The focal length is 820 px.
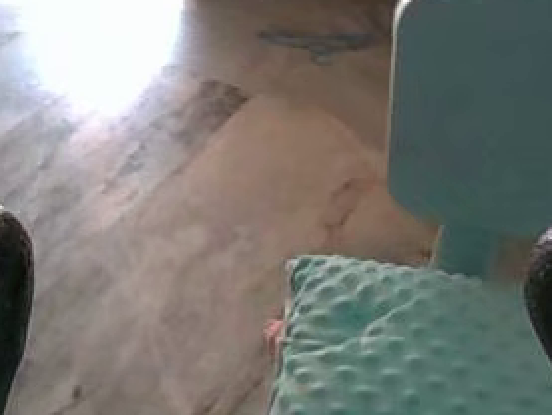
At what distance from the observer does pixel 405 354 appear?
0.537 meters

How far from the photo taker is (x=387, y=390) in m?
0.517

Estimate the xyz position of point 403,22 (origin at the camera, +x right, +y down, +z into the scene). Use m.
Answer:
(0.089, -0.130, 0.564)

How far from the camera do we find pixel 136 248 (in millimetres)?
1243

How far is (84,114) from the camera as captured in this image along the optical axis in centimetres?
150.9

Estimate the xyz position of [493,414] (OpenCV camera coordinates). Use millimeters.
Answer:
(133, 127, 504)

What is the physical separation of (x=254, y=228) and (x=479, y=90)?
76.2 cm

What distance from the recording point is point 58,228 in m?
1.258

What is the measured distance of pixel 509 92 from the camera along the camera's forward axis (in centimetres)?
58.3

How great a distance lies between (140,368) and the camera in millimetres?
1065

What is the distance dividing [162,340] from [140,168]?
396 mm

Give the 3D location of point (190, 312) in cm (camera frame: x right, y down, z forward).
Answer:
(-12.5, 15.0, 115.4)

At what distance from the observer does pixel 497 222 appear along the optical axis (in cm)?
63.7

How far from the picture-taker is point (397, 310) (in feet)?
1.879

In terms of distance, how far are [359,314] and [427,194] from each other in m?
0.116
